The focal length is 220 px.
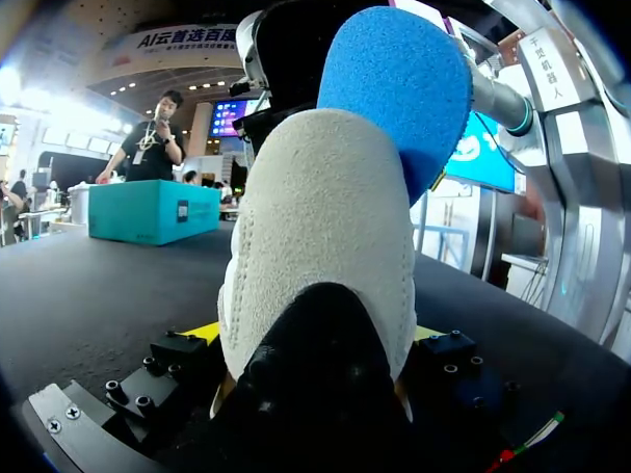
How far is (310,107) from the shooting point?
0.489ft

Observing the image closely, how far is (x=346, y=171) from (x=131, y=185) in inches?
20.37

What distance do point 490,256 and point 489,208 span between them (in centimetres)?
42.9

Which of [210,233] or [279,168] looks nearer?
[279,168]

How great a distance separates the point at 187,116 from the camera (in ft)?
18.99

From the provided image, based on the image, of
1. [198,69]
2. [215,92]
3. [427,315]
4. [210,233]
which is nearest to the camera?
[427,315]

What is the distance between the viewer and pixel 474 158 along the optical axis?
1.31 meters

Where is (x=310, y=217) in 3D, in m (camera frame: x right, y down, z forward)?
(-0.001, -0.005, 0.060)

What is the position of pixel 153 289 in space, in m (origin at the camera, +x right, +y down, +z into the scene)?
(-0.182, 0.059, 0.193)

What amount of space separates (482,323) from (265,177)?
0.25 meters

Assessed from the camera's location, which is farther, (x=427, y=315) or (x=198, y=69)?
(x=198, y=69)

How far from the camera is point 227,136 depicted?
19.798 ft

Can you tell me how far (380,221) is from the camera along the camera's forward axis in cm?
6.2

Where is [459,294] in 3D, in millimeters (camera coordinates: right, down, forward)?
(207, 83, 259)

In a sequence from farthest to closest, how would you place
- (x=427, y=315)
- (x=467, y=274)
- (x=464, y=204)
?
(x=464, y=204)
(x=467, y=274)
(x=427, y=315)

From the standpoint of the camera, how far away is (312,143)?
6.1 cm

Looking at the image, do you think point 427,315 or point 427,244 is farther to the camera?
point 427,244

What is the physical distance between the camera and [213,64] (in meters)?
4.61

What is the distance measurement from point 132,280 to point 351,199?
0.28m

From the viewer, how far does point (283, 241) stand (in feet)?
0.20

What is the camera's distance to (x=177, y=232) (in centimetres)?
45.2

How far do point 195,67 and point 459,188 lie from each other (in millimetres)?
7468
